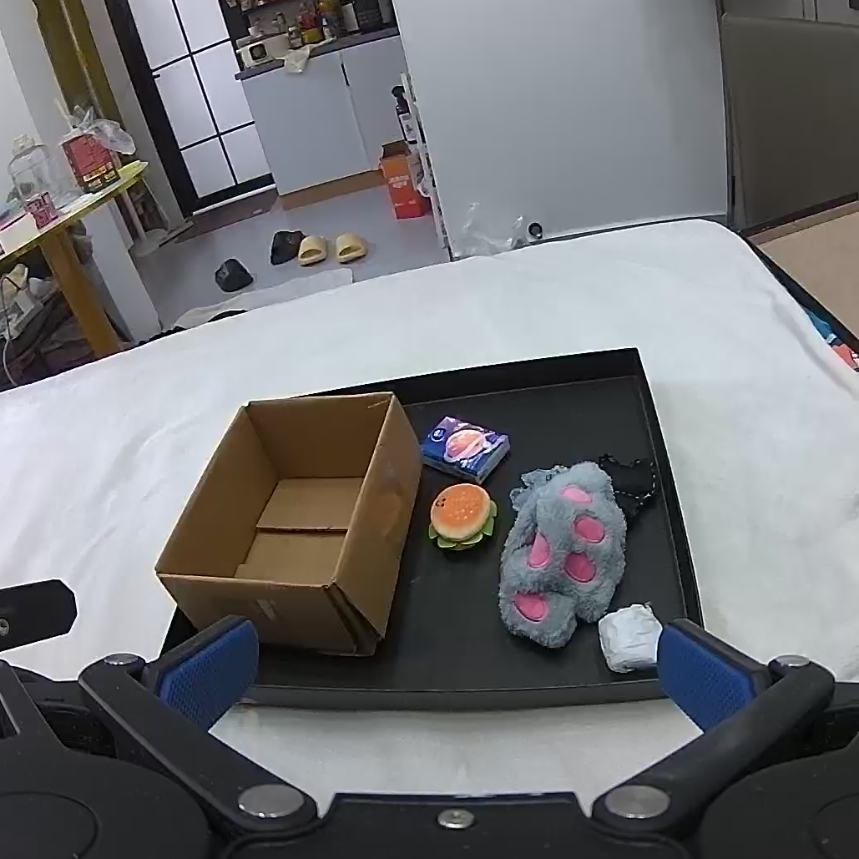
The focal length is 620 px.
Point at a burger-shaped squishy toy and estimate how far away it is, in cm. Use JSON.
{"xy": [462, 514], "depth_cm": 49.8}
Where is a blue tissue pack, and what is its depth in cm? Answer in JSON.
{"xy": [466, 445], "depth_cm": 56.4}
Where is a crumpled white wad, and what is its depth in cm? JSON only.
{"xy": [629, 635], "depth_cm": 39.1}
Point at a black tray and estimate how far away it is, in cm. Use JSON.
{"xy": [667, 522], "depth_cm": 48.6}
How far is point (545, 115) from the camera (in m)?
1.60
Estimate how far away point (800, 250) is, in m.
0.76
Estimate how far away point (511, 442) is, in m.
0.59
